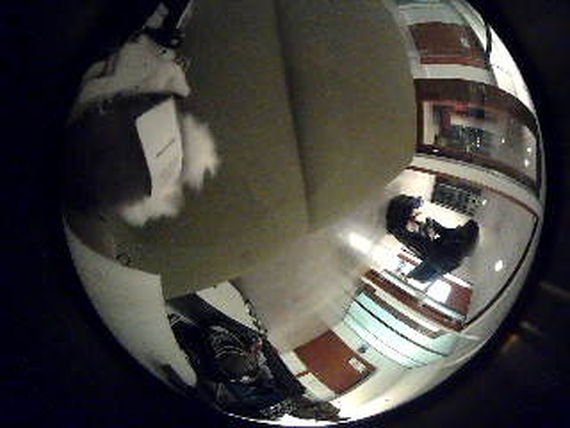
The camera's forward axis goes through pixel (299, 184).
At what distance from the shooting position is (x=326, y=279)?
1208 millimetres

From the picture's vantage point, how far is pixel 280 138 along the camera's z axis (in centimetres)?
14.1

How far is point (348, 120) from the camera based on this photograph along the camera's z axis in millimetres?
190

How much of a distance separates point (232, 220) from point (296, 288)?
1228 millimetres

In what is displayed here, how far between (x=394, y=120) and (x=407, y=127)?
0.128m

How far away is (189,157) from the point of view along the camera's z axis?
97 mm

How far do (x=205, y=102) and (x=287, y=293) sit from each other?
4.389 ft

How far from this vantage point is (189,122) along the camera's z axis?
8.8 centimetres

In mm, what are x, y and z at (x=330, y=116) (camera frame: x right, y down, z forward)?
(40, -90, 169)

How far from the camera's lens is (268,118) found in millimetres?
128

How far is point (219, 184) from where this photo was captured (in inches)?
4.68

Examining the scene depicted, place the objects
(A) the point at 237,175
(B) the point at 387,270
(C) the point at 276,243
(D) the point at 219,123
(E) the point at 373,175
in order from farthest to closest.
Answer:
(B) the point at 387,270, (E) the point at 373,175, (C) the point at 276,243, (A) the point at 237,175, (D) the point at 219,123

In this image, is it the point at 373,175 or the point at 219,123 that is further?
the point at 373,175

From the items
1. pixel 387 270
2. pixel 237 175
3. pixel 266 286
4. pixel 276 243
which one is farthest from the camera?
pixel 387 270

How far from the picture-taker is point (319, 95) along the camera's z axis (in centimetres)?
15.2

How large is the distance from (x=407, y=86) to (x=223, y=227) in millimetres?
619

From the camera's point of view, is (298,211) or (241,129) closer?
(241,129)

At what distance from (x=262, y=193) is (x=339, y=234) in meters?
1.075

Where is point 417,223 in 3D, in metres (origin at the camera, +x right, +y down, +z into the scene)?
(1.415, 0.503, 1.242)

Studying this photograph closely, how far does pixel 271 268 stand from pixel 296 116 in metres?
0.917

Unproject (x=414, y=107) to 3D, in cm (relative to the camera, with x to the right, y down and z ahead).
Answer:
(44.8, -29.7, 37.7)

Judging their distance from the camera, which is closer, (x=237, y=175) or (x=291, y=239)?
(x=237, y=175)

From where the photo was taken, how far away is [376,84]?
0.211 meters
